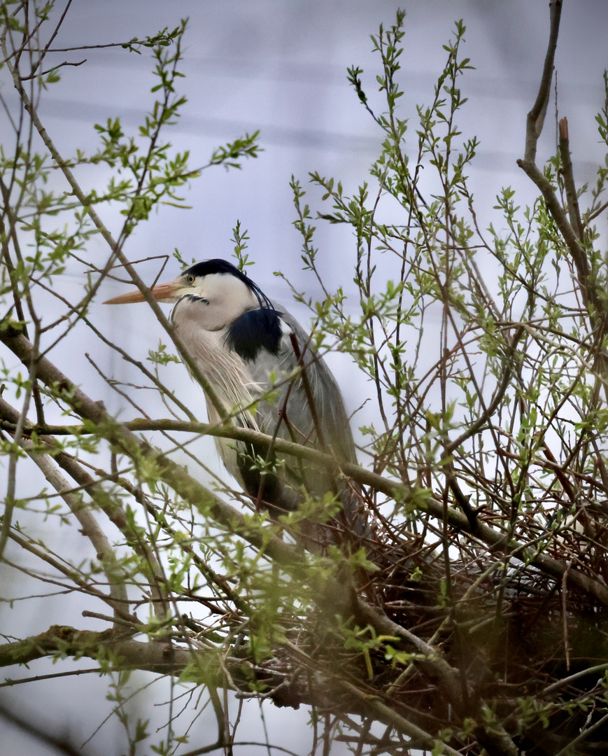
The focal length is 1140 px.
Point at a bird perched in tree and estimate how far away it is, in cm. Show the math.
Pixel: (262, 386)
Edges: (192, 266), (357, 534)
Span in the image = √((357 - 192)² + (534 - 266)²) = 315 px
Actual span ≈ 47.0 cm
Depth = focal length × actual span / span in the image = 1140 × 47.0 / 315 = 170.1 cm
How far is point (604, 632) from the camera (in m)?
1.237
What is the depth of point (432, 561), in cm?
132.1
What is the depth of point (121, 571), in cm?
99.4
